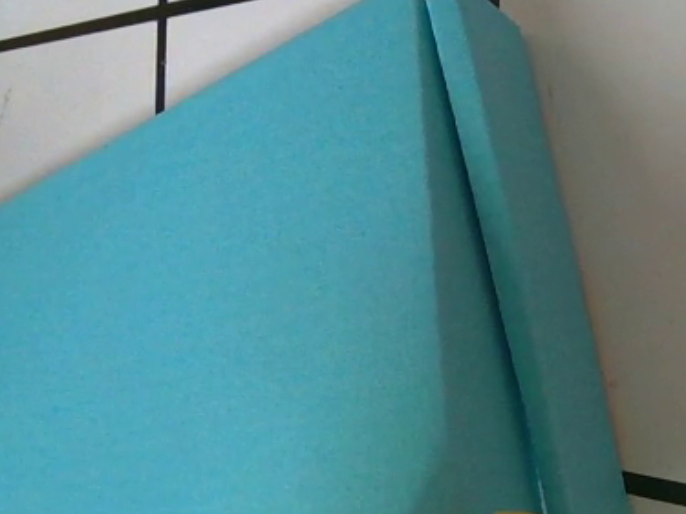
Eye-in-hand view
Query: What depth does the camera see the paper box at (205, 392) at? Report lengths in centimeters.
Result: 13.0 cm.
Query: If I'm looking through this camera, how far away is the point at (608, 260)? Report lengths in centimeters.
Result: 12.5 cm.
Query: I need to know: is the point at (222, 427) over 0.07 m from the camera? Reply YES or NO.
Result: YES.
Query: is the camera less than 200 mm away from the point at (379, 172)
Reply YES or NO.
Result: YES.
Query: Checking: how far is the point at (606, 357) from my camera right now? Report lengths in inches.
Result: 4.9 in.
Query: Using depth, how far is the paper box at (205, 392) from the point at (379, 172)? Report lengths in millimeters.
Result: 51 mm.
